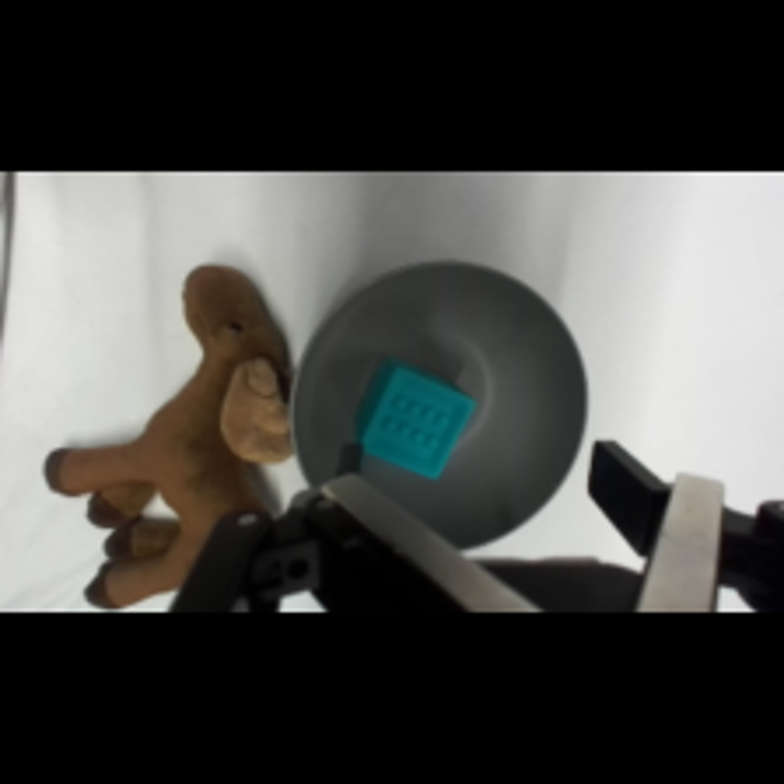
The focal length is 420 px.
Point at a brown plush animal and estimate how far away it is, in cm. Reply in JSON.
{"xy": [183, 439], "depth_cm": 24.4}
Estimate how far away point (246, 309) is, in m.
0.25
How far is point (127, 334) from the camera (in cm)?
27.7
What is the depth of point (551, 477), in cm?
26.6
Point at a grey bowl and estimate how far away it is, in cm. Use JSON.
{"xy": [509, 351], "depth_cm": 28.0}
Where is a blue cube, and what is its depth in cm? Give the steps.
Position in the image: (418, 421)
Edge pixels: (389, 465), (433, 377)
Apparent span = √((433 − 389)² + (465 − 377)²) = 98 px
True span ≈ 5.9 cm
Distance = focal length × true span ÷ apparent span = 420 × 5.9 ÷ 98 = 25.3 cm
